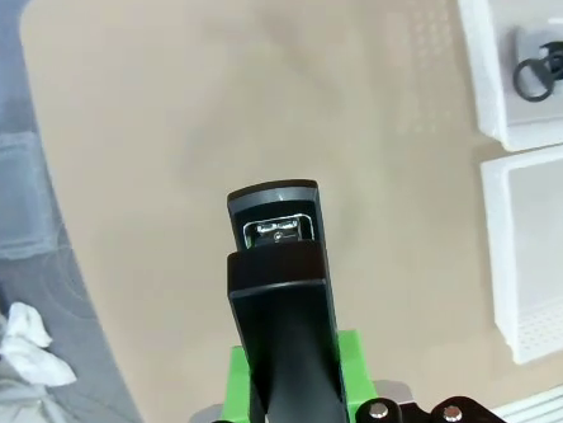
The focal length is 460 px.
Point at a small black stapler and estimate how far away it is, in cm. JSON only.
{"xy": [279, 330], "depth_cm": 12.2}
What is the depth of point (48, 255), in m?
1.39
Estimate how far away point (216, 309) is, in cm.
48.2
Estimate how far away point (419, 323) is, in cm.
49.5
